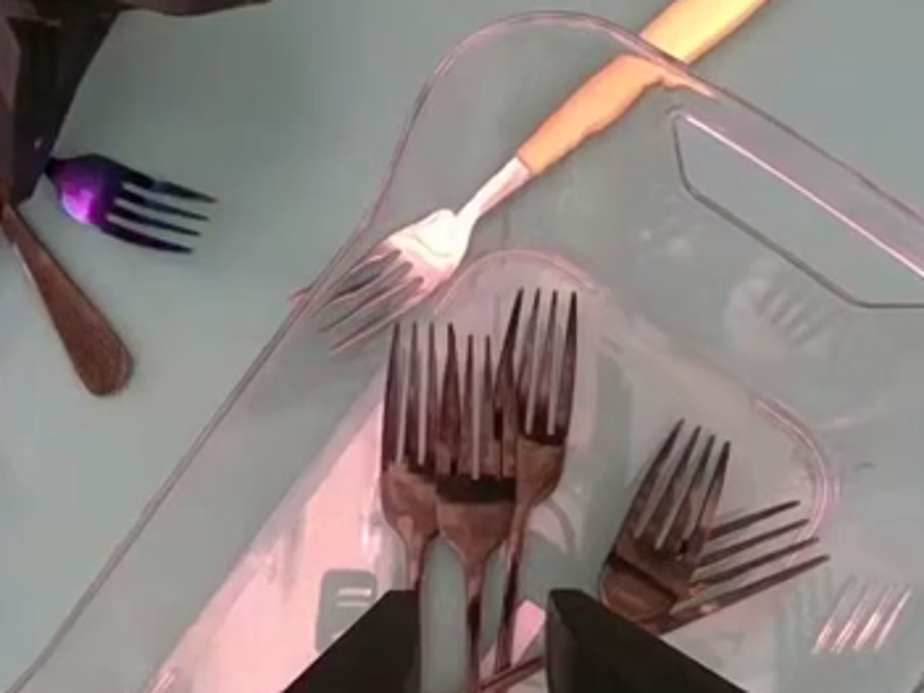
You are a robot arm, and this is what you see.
1. If the gripper moves 0.3 metres in the direction it points, is it still short of the dark forks at column 469, row 443, or not?
A. Yes
B. No
B
2. am I lined up on the dark forks at column 469, row 443 to within 0.02 metres
A. Yes
B. No
B
